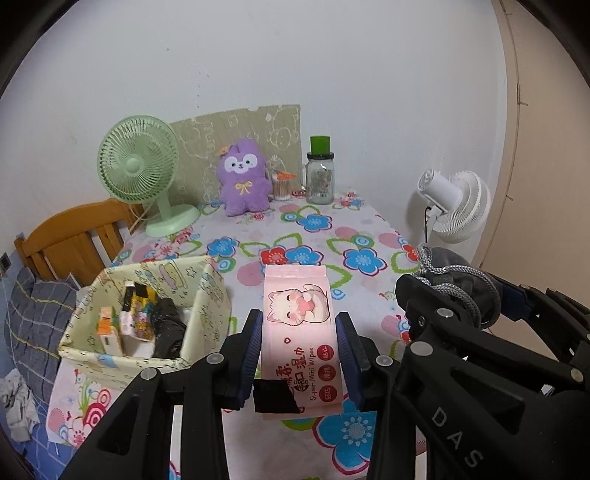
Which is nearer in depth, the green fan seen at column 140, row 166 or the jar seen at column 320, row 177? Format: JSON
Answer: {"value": "green fan"}
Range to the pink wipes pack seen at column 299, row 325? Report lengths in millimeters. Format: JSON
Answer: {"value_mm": 117}
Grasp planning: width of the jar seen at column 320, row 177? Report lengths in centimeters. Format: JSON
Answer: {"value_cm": 7.5}
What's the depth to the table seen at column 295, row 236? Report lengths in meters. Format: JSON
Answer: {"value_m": 0.480}
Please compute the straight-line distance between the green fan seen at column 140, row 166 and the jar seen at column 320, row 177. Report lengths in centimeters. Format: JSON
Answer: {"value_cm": 44.4}
